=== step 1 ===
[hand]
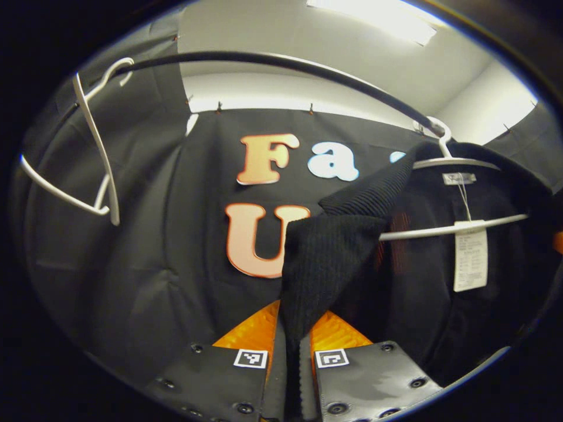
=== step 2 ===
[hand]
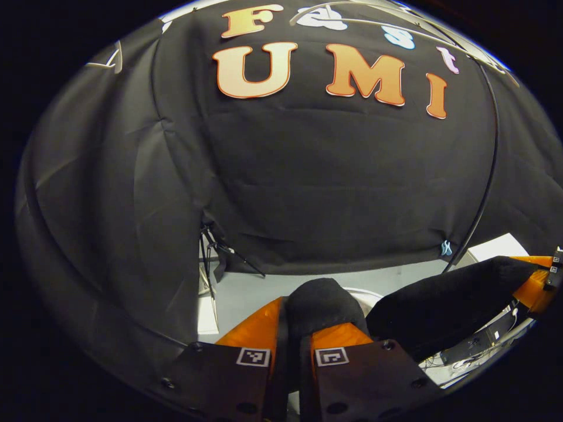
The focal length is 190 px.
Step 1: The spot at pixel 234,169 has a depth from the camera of 827 millimeters.
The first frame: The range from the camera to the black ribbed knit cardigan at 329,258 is 106 millimeters.
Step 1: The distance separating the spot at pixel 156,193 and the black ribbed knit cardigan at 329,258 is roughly 812 millimeters.
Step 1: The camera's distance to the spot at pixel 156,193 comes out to 674 millimeters.
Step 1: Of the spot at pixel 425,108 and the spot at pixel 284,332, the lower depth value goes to the spot at pixel 284,332.
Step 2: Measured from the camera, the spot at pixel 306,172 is 729 millimeters away.
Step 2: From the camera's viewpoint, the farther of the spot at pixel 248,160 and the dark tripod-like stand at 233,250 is the dark tripod-like stand at 233,250.
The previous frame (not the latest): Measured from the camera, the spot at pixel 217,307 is 635 millimeters away.
